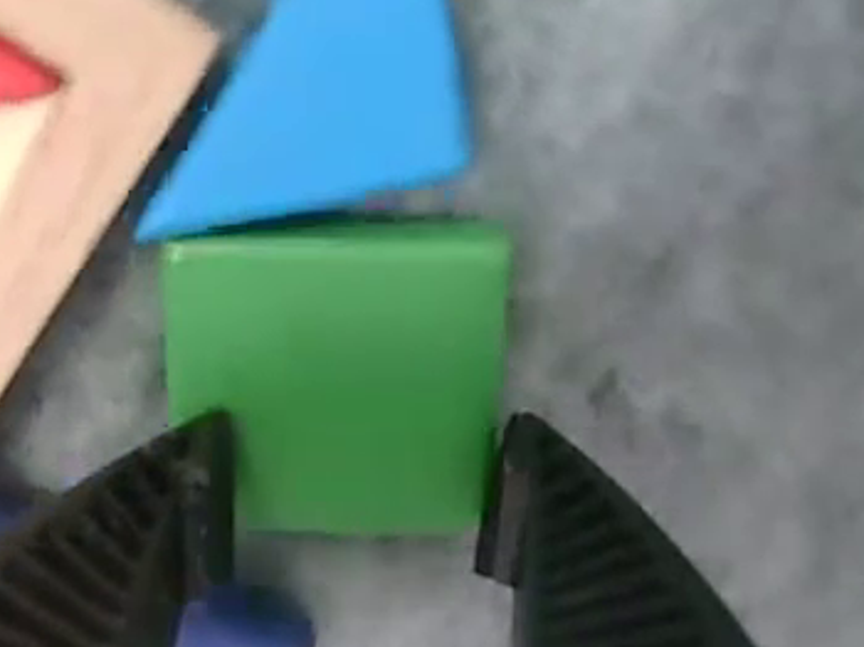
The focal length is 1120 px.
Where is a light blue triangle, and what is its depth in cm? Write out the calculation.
Location: (349, 85)
Edge pixels: (265, 14), (470, 138)
Apparent size = √((470 - 265)² + (138 - 14)²) = 240 px
True size ≈ 2.4 cm
Distance = focal length · true size / apparent size = 1120 · 2.4 / 240 = 11.2 cm
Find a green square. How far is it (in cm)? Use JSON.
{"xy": [349, 356], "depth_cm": 11.9}
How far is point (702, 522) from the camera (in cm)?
13.8
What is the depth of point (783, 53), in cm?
11.8
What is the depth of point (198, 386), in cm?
12.1
